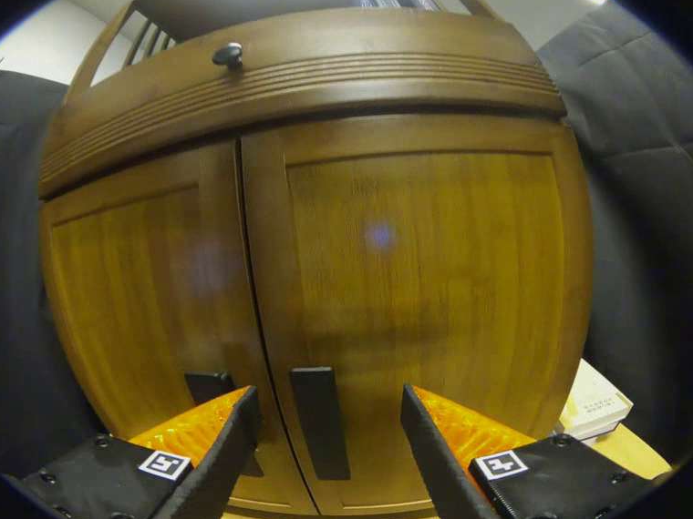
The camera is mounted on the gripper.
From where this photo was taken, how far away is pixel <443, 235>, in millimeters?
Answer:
Looks like 194 mm.
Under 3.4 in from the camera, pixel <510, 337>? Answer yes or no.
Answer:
no
